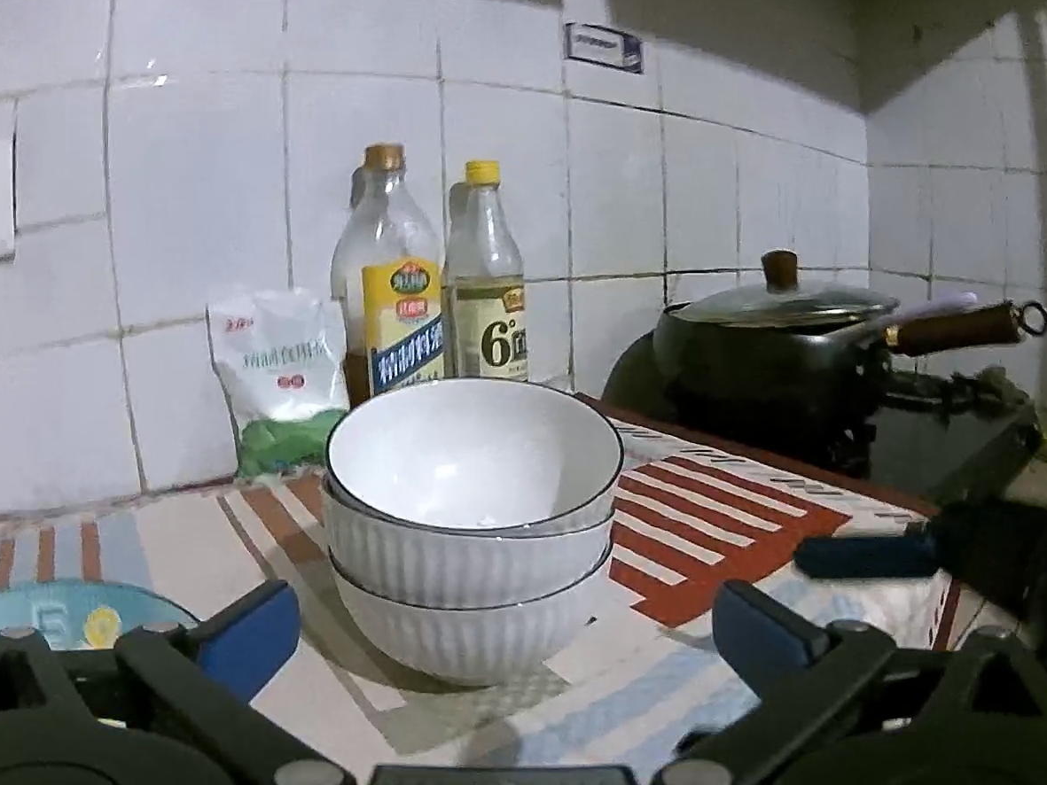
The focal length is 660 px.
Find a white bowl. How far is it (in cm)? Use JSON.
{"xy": [473, 646], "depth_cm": 22.6}
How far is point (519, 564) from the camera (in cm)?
21.7
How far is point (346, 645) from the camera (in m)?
0.29
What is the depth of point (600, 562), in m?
0.24
